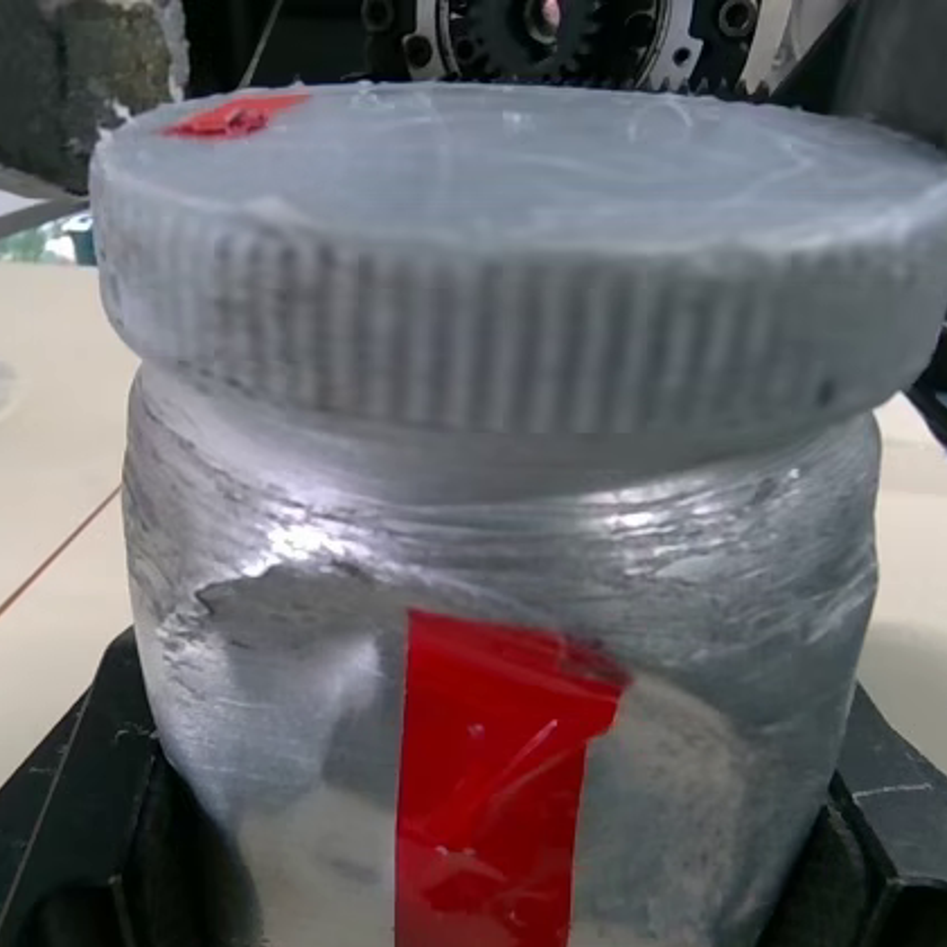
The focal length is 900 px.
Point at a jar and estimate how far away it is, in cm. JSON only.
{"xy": [503, 742], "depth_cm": 5.4}
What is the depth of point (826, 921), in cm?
6.0
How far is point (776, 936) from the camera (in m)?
0.066
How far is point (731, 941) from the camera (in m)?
0.063
